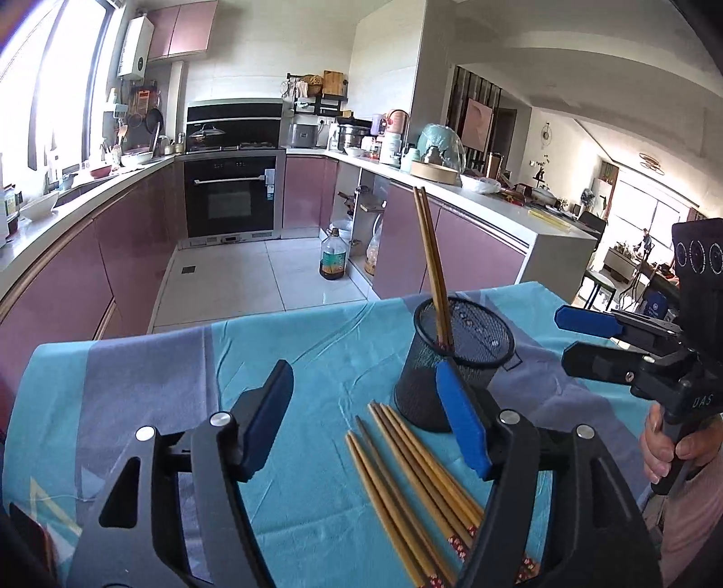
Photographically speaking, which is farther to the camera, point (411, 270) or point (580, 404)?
point (411, 270)

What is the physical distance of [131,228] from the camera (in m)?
0.896

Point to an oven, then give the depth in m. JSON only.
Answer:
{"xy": [230, 195], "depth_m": 1.902}

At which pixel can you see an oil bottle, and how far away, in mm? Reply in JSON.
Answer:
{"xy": [333, 255], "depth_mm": 1775}

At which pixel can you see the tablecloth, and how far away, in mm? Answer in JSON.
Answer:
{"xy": [316, 343], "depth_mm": 303}

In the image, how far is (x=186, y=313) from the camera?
133.7 cm

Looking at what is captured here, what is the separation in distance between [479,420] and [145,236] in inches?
63.94

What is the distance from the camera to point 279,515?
144 millimetres

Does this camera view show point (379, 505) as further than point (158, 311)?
No

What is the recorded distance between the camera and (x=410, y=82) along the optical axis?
139.7 cm

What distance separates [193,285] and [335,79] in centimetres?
222.9

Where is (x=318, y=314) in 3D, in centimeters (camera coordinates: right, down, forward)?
(-5.6, 2.6, 33.7)

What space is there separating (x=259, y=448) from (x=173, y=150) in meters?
2.580

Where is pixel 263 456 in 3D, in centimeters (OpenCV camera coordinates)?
(-3.4, 5.6, 7.8)

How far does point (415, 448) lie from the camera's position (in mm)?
211

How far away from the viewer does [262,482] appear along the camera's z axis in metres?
0.164

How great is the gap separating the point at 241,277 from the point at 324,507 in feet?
5.805

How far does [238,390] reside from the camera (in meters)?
0.231

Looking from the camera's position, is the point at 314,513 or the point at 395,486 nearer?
the point at 314,513

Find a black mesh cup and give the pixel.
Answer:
[420, 388]

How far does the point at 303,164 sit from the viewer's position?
2010mm
